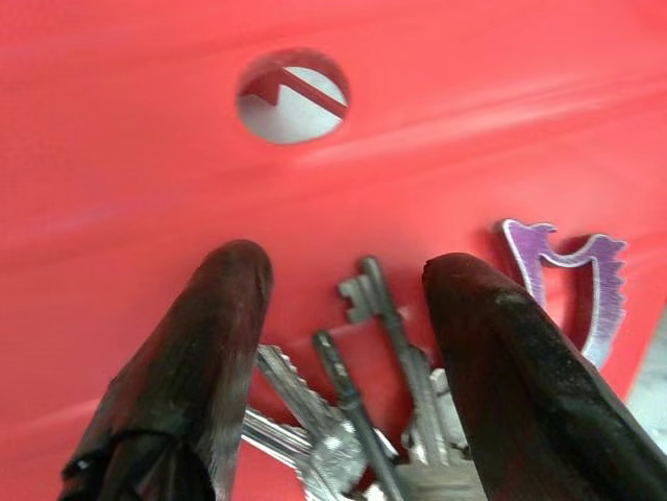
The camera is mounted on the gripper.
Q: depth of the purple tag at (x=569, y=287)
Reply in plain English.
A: It's 119 mm away.
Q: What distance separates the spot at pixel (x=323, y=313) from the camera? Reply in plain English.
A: 107 mm from the camera.
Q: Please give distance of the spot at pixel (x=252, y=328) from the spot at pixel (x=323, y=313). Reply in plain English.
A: approx 30 mm
